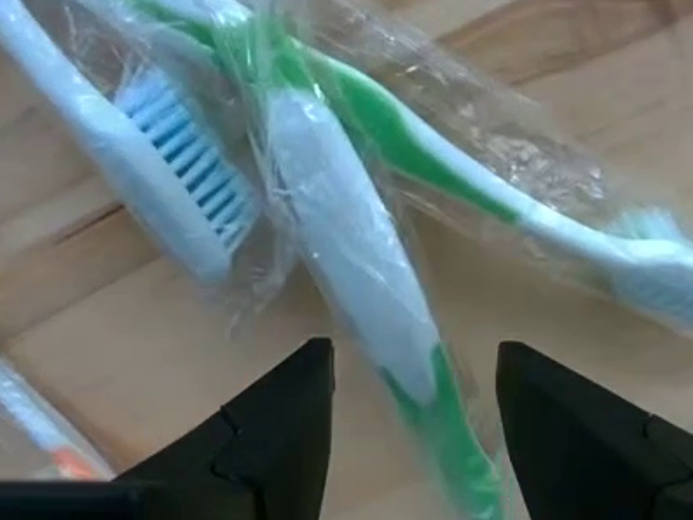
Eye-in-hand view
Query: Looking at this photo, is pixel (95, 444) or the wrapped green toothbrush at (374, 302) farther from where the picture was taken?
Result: My answer is pixel (95, 444).
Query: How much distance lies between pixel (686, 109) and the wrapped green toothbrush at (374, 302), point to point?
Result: Looks like 6.5 centimetres.
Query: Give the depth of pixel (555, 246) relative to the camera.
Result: Estimated at 9.8 centimetres.
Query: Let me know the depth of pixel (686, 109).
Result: Around 9.8 centimetres.
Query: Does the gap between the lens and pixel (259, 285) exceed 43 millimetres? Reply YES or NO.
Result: YES
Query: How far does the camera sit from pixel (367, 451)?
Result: It's 12.2 centimetres away.
